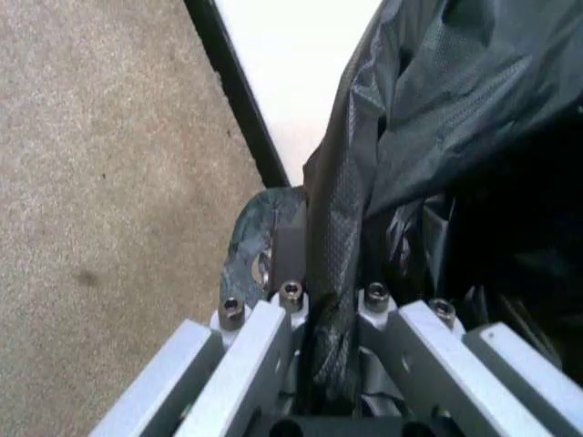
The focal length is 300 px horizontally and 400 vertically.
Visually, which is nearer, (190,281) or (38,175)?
(38,175)

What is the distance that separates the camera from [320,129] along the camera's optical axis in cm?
47.2

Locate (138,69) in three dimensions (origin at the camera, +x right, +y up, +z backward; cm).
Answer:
(-21.0, 15.9, -41.2)

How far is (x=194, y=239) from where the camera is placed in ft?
1.399

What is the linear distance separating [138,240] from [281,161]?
0.847ft

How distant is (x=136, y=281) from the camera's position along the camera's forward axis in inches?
13.86

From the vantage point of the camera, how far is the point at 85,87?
0.355m

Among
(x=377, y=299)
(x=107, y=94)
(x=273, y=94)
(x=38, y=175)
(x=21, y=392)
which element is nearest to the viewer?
(x=377, y=299)

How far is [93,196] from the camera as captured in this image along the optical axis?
1.111ft

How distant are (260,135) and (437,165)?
431 mm

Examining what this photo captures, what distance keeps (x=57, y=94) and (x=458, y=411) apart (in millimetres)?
424

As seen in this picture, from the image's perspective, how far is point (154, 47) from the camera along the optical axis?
1.435ft

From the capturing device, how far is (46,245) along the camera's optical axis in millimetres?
297

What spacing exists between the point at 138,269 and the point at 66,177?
0.354ft

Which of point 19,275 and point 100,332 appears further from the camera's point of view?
point 100,332

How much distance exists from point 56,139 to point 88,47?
0.105m

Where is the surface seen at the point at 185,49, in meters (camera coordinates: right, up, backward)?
(-0.168, 0.208, -0.478)

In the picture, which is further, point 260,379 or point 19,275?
point 19,275

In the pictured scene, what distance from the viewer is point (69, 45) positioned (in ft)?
1.153

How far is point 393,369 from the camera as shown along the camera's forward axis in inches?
3.37

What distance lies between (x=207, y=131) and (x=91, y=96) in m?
0.164

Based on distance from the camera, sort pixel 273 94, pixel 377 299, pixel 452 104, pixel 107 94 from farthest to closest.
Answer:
pixel 273 94 > pixel 107 94 > pixel 452 104 > pixel 377 299

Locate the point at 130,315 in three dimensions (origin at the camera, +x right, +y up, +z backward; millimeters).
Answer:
(-182, -82, -338)
